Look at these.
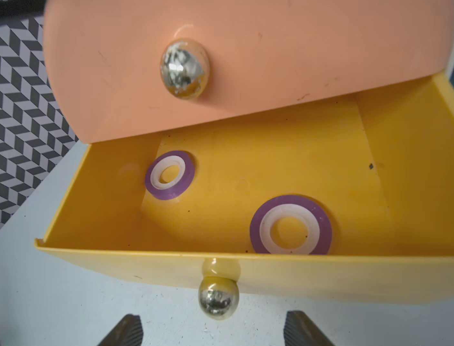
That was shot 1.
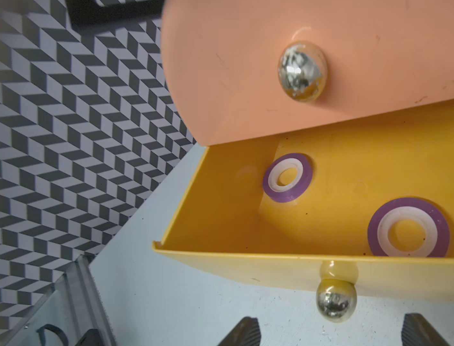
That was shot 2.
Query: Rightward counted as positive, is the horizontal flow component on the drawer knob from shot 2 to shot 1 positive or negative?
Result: negative
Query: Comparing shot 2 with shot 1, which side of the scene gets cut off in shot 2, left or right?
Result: right
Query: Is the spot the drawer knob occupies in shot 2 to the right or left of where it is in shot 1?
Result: right
